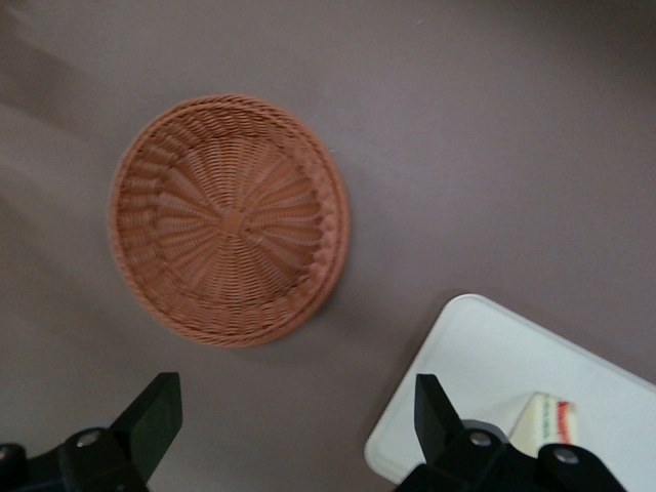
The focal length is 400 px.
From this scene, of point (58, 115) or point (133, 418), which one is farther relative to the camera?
point (58, 115)

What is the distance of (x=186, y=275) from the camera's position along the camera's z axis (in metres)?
0.517

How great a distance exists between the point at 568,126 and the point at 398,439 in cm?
43.6

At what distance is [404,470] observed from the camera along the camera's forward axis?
51.6cm

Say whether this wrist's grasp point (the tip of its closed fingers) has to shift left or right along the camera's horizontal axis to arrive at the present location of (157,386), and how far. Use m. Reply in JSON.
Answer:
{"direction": "left", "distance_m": 0.046}

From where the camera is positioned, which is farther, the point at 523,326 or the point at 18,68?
the point at 18,68

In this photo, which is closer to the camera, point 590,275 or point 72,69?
point 590,275

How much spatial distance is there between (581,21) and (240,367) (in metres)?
0.588

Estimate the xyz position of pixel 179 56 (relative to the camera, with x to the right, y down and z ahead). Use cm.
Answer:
(-19.3, -24.9, 50.6)

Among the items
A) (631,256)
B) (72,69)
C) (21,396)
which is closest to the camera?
(631,256)

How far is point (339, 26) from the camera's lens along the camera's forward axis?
0.479 meters

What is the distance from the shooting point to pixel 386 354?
50.9 centimetres

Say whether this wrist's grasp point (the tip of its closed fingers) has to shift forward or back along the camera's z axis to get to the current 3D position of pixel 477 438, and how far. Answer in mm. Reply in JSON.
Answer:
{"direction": "back", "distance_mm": 61}

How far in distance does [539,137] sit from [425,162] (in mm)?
134

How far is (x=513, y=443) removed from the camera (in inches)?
19.51

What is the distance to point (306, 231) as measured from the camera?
0.493 m

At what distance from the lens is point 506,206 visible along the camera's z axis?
47.6 cm

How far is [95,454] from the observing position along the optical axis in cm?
9.8

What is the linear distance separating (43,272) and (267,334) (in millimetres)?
349

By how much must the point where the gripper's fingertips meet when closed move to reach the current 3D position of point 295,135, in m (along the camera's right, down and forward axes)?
(-0.027, -0.181, 0.277)

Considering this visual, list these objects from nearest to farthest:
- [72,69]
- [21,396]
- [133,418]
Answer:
[133,418], [72,69], [21,396]

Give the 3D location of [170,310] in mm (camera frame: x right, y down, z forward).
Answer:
(-199, 73, 492)

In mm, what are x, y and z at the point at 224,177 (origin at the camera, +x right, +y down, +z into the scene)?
(-133, -92, 499)

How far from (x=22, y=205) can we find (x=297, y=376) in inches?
17.74

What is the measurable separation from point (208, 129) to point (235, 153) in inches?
1.64

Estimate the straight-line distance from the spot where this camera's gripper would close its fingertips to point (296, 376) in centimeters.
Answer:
38.1

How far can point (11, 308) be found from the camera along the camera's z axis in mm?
567
